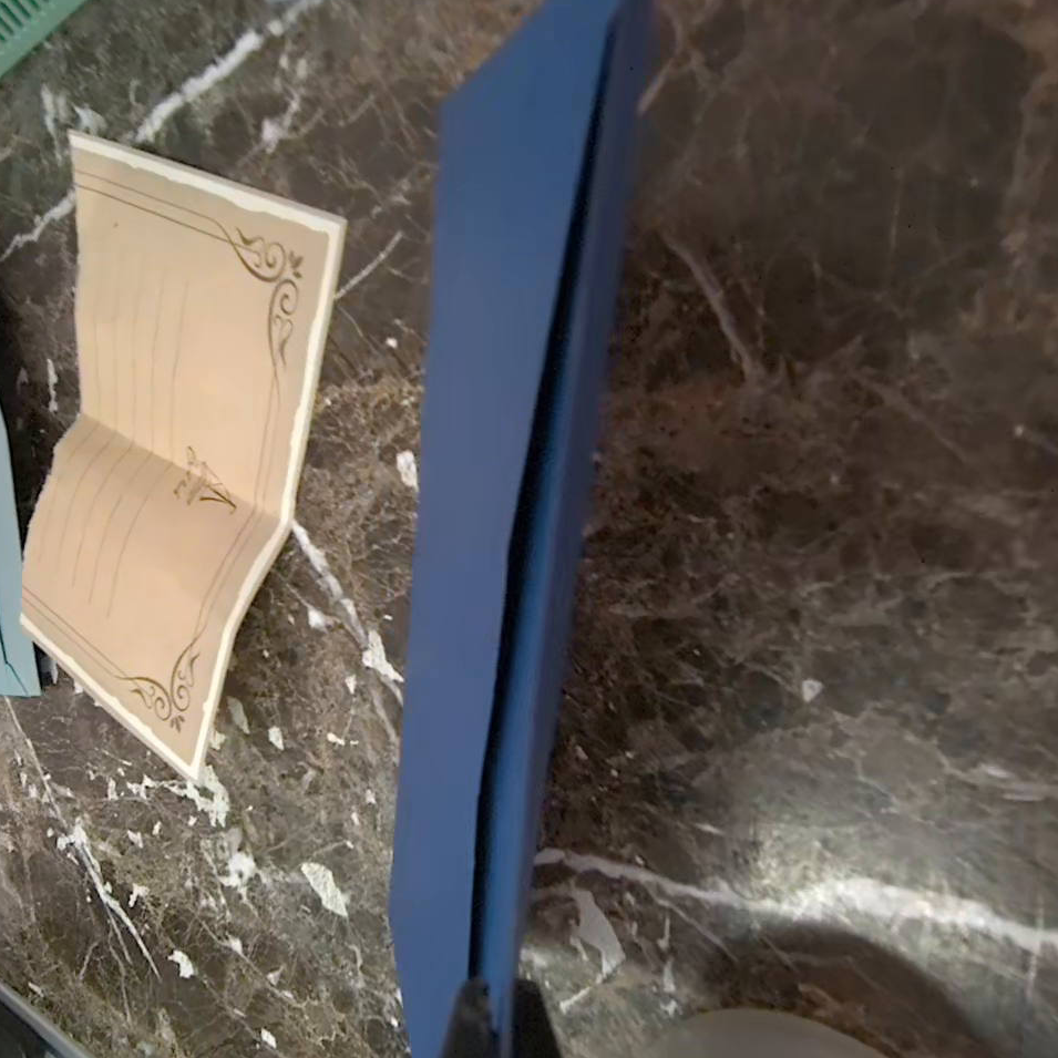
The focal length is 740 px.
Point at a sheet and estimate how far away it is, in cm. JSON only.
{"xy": [208, 263], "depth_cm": 24.8}
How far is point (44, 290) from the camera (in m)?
0.307
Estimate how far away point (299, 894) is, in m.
0.278
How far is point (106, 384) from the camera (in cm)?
29.0
